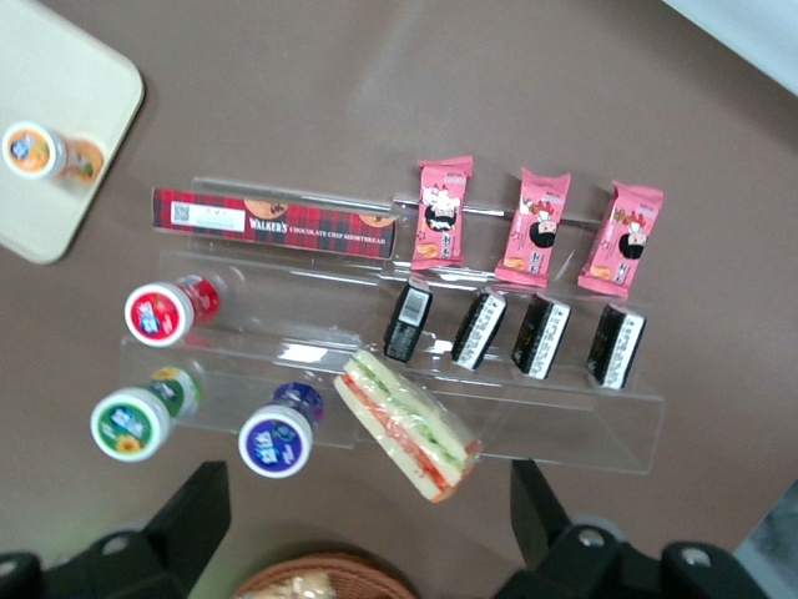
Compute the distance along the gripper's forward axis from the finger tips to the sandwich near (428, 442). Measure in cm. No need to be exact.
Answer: approximately 21 centimeters
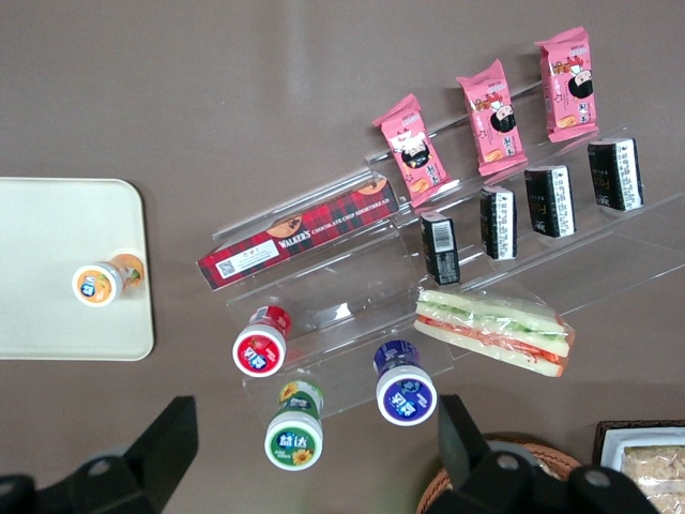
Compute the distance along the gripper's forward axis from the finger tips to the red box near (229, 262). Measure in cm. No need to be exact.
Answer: approximately 32 centimeters
